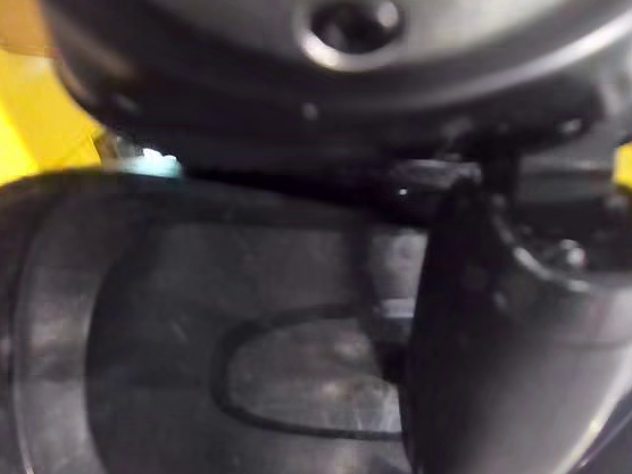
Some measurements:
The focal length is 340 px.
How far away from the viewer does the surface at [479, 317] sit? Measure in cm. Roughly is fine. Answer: 5 centimeters
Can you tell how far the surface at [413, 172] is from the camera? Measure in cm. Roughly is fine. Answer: 7 centimeters
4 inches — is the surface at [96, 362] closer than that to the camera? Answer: Yep
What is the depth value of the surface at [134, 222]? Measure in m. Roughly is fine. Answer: 0.08 meters
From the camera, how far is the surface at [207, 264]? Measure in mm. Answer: 85 millimeters
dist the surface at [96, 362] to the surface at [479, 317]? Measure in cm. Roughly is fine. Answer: 8 centimeters
